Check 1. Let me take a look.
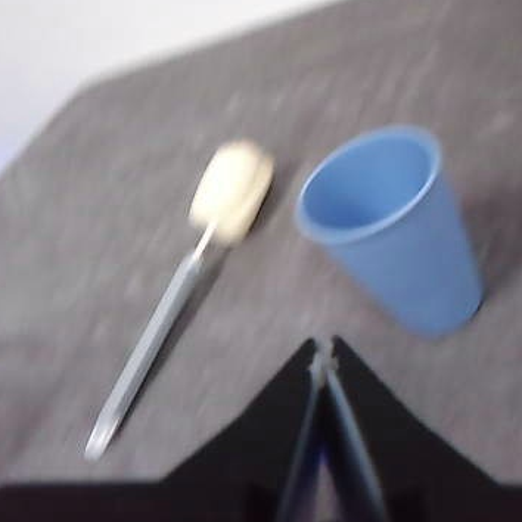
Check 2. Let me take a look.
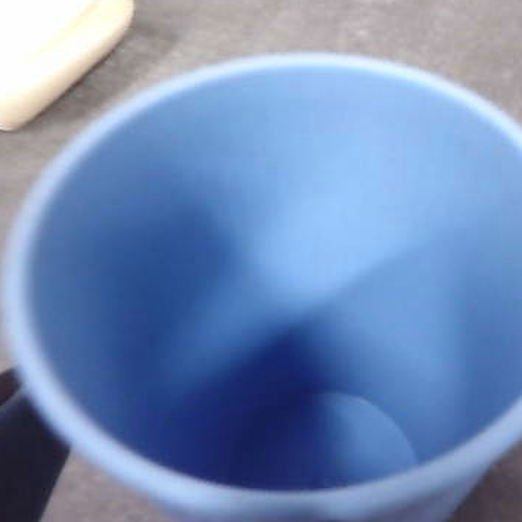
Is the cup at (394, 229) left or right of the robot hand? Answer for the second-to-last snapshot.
Right

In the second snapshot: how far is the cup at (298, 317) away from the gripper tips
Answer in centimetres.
2.8 cm

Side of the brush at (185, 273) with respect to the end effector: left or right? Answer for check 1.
Left

